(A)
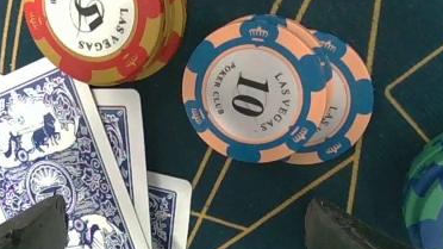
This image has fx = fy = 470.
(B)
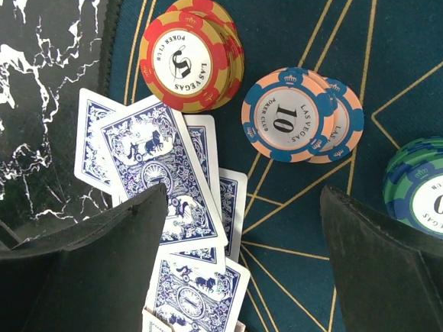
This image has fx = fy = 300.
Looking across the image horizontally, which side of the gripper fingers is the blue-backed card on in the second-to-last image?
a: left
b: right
a

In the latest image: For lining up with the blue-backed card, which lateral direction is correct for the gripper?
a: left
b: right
a

